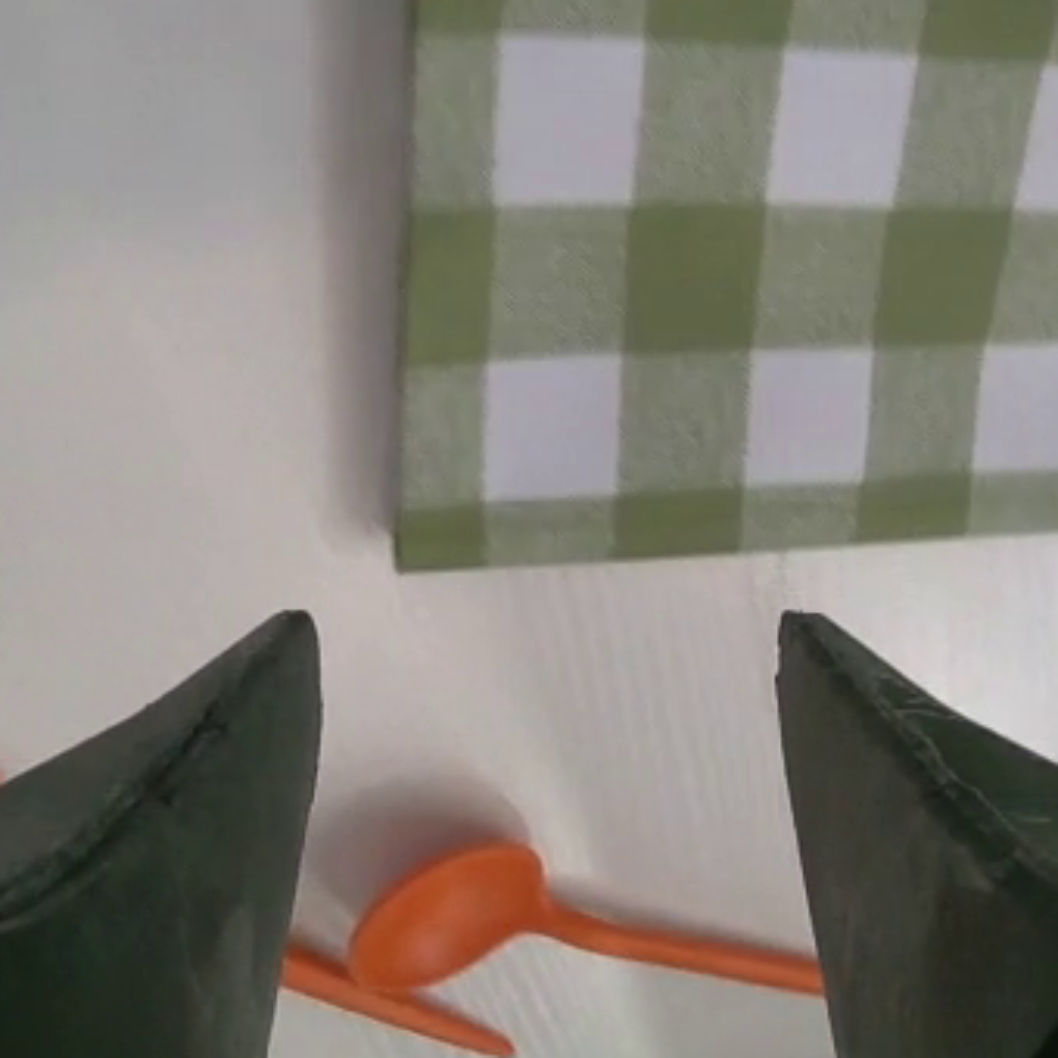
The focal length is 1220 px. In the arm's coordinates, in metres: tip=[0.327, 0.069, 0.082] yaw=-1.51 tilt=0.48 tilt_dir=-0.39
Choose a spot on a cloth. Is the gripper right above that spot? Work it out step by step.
Cloth: at (950, 138)
Going straight down, the gripper lands at: (463, 433)
Error right in the image ≈ 0.086 m
Error up in the image ≈ 0.046 m
Image right, in the arm's axes = (cos(yaw), sin(yaw)) = (cos(-1.51), sin(-1.51)) = (0.061, -0.998)
Image up, in the arm's axes = (-sin(yaw), cos(yaw)) = (0.998, 0.061)
Move = error right * image right + error up * image up = 0.086 * (0.061, -0.998) + 0.046 * (0.998, 0.061) = (0.051, -0.083) m
New position = tip + move = (0.327, 0.069) + (0.051, -0.083) = (0.378, -0.014) m
Length of the move = sqrt(0.051^2 + (-0.083)^2) = 0.097 m
Lined up (within 0.02 m)? 0.097 >= 0.02, so no
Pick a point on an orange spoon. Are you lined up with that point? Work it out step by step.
Orange spoon: at (462, 907)
Going straight down, the gripper lands at: (463, 433)
Error right in the image ≈ -0.006 m
Error up in the image ≈ -0.101 m
Image right, in the arm's axes = (cos(yaw), sin(yaw)) = (cos(-1.51), sin(-1.51)) = (0.061, -0.998)
Image up, in the arm's axes = (-sin(yaw), cos(yaw)) = (0.998, 0.061)
Move = error right * image right + error up * image up = -0.006 * (0.061, -0.998) + (-0.101) * (0.998, 0.061) = (-0.101, 0.000) m
New position = tip + move = (0.327, 0.069) + (-0.101, 0.000) = (0.226, 0.069) m
Length of the move = sqrt((-0.101)^2 + 0.000^2) = 0.101 m
Lined up (within 0.02 m)? 0.101 >= 0.02, so no
